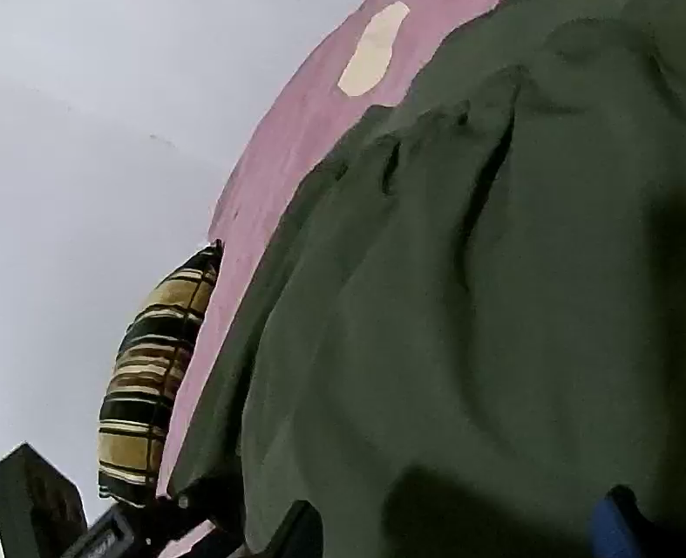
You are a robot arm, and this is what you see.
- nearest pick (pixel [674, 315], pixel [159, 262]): pixel [674, 315]
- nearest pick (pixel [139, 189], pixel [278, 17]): pixel [278, 17]
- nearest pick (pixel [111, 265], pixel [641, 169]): pixel [641, 169]
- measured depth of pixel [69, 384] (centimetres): 101
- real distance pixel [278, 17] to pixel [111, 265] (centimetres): 63
